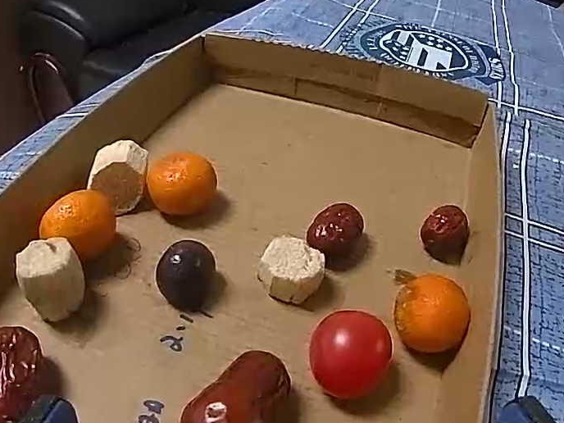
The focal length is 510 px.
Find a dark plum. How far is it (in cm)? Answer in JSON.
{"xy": [186, 273], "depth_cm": 19.6}
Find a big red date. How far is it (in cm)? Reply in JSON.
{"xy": [238, 416], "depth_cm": 14.6}
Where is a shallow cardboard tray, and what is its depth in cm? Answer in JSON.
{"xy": [479, 292], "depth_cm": 19.4}
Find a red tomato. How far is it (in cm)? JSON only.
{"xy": [350, 353], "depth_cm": 16.9}
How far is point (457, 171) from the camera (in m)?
0.292
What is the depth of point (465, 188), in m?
0.280
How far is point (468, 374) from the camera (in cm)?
16.8
